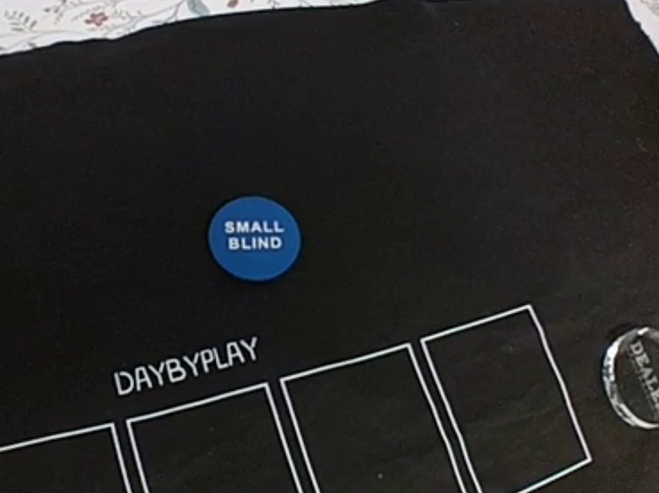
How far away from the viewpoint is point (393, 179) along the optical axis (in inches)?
13.90

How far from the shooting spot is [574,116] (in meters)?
0.406

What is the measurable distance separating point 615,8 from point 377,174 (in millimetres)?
316

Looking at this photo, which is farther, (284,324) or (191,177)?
(191,177)

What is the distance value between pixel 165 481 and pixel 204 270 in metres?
0.108

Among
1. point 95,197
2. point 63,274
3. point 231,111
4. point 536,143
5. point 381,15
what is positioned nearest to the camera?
point 63,274

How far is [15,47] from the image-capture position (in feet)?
1.162

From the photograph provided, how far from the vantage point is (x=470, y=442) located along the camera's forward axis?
293mm

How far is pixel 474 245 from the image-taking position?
34.3 cm

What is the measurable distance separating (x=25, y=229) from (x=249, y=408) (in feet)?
0.502

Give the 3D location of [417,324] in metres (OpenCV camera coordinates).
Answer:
(0.046, 0.041, 0.317)

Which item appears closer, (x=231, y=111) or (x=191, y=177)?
(x=191, y=177)

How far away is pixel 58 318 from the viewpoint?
0.930 ft

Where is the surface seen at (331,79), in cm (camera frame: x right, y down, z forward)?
(0.1, -10.6, 37.9)

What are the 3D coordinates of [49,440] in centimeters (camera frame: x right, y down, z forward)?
(-13.2, 9.1, 25.7)

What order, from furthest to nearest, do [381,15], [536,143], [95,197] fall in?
[381,15]
[536,143]
[95,197]

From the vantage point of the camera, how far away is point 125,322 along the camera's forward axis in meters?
0.290

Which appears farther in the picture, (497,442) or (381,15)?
(381,15)

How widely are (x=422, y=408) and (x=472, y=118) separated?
19.3 cm

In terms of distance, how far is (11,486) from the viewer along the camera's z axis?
0.799 feet

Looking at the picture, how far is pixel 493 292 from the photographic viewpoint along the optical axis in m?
0.333

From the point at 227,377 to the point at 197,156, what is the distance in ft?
0.420

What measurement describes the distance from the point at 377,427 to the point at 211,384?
0.274 feet
